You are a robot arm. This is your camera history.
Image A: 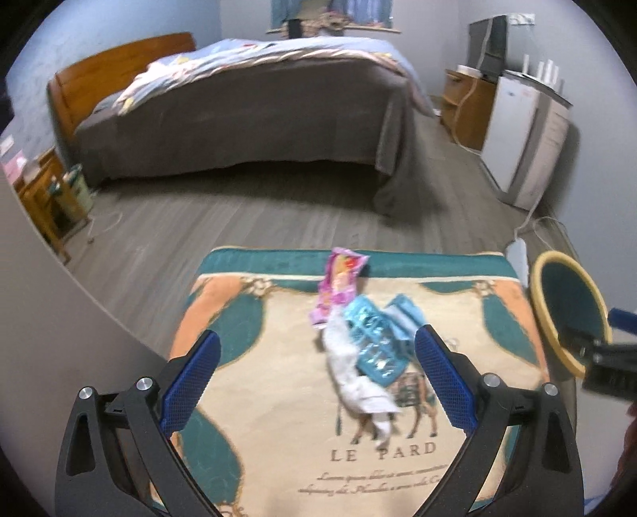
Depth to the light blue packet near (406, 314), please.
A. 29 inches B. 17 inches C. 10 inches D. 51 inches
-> C.
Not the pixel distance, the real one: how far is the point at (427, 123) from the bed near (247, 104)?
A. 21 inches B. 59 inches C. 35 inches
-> B.
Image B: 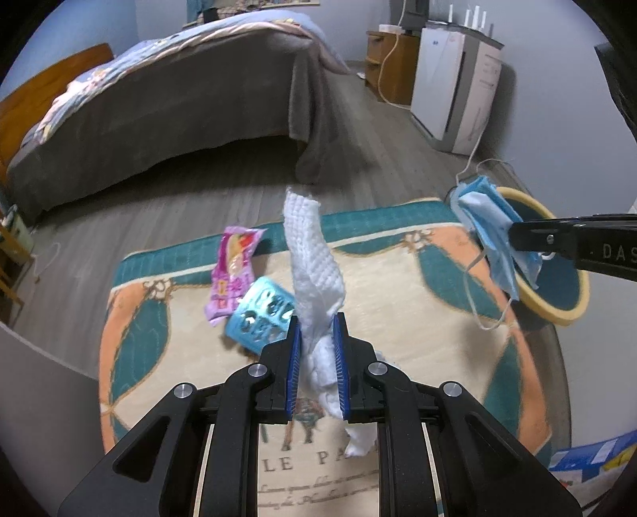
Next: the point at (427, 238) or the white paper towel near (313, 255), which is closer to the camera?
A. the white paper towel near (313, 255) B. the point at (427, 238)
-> A.
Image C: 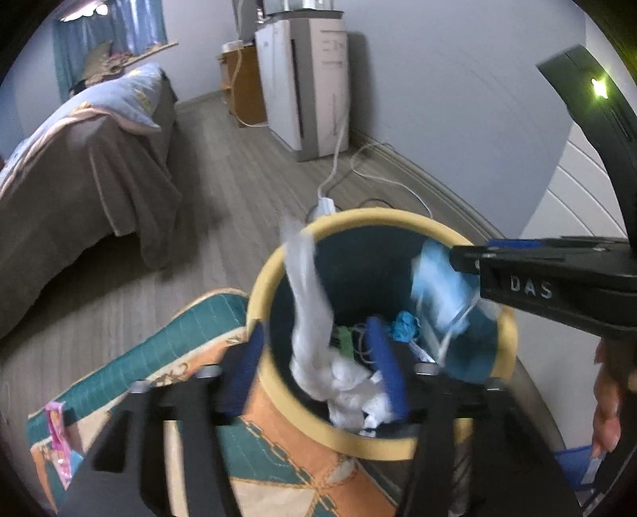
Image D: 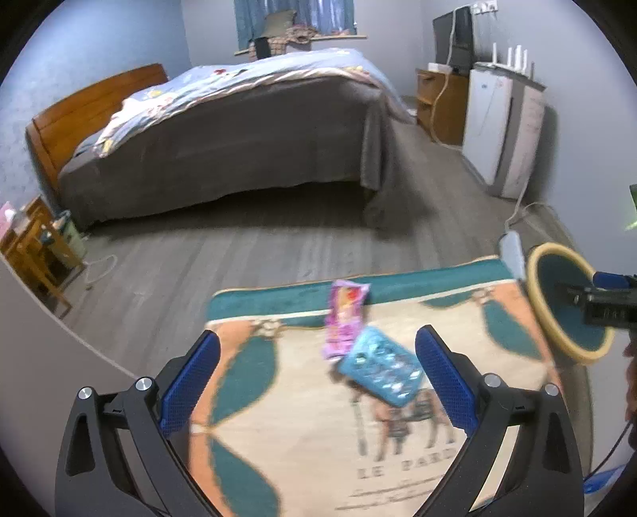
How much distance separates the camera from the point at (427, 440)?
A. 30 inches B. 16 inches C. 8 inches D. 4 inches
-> C.
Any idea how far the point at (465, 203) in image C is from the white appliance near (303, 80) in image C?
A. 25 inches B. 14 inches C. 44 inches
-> A.
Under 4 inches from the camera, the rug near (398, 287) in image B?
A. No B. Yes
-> A.
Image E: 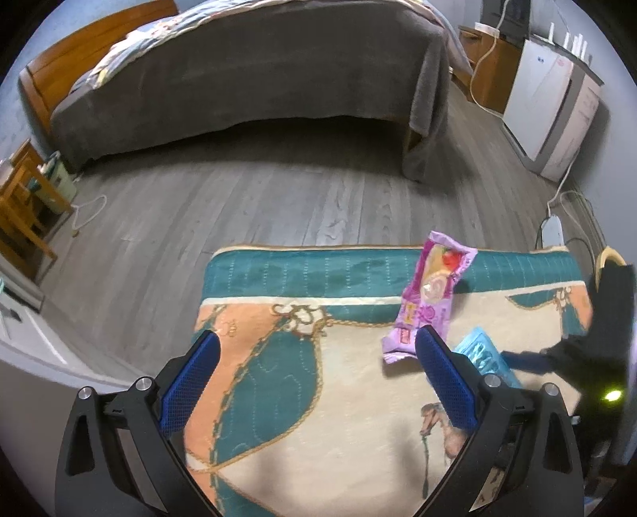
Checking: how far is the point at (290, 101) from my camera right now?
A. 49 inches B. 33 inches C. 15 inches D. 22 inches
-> D.
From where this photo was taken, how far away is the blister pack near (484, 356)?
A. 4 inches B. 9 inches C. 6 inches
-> C.
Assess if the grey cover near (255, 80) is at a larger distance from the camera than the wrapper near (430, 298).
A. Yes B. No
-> A.
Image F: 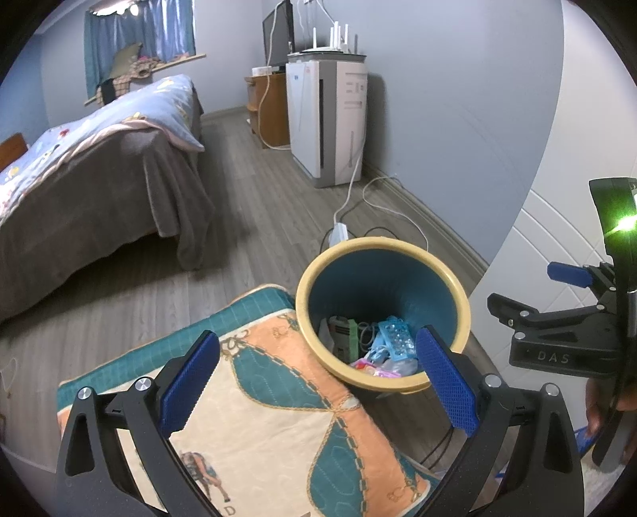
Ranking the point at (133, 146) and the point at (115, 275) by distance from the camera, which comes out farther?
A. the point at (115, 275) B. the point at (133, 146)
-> A.
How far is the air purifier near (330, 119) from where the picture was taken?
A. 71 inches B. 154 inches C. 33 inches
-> C.
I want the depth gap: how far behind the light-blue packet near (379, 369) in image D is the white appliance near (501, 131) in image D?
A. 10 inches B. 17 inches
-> B.
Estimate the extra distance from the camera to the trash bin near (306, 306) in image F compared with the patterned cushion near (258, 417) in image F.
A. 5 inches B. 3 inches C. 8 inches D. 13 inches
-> B.
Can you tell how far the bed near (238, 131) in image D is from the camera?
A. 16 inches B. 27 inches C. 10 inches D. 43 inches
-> B.
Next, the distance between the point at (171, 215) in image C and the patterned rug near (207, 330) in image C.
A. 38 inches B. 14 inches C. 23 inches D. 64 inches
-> C.
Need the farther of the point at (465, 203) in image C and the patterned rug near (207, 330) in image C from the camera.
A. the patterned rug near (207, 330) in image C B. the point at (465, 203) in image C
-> B.
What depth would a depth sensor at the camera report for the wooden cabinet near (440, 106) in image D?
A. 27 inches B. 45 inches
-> B.
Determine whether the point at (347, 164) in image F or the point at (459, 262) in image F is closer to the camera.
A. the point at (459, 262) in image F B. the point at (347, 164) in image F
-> A.
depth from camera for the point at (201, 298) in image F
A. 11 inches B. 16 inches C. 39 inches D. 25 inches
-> D.
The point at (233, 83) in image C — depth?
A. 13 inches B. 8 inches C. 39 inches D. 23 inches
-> C.
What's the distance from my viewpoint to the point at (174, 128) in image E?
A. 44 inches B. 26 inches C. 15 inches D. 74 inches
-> B.
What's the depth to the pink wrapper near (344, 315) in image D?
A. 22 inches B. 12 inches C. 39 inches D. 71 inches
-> B.
